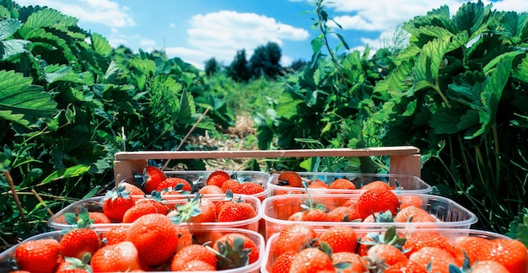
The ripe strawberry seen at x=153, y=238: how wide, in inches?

around 1.6 in

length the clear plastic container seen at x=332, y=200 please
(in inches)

around 8.4 in

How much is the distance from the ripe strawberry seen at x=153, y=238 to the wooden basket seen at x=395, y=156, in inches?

around 12.5 in

